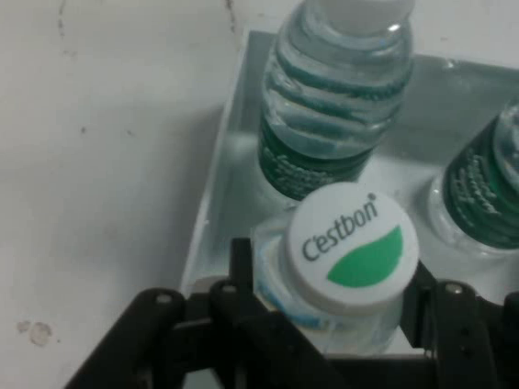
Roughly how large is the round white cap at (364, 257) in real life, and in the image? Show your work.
Physical size ≈ 3.3 cm
Edge pixels: (291, 221), (410, 280)
Size in pixels = sqrt((410 - 291)^2 + (280 - 221)^2) = 133 px
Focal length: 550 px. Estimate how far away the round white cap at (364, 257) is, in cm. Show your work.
Distance = focal length * physical size / size in pixels = 550 * 3.3 / 133 = 13.6 cm
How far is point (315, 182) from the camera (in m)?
0.27
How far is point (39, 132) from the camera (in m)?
0.36
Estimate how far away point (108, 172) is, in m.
0.35
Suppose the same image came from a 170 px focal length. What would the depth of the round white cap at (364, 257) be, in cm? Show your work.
Distance = focal length * physical size / size in pixels = 170 * 3.3 / 133 = 4.2 cm
